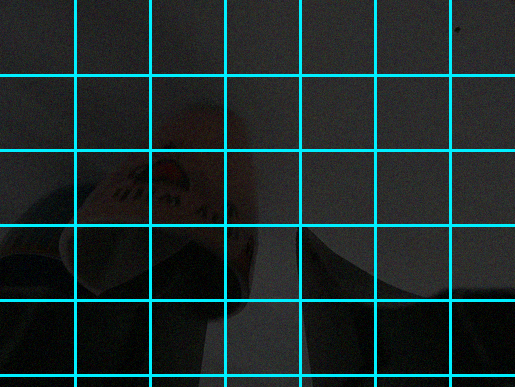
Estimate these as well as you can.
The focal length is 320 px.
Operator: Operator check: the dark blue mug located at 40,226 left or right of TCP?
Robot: left
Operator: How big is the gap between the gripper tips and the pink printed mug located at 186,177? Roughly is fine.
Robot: 58 millimetres
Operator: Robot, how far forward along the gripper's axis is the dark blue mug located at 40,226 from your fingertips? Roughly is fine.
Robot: 12 millimetres
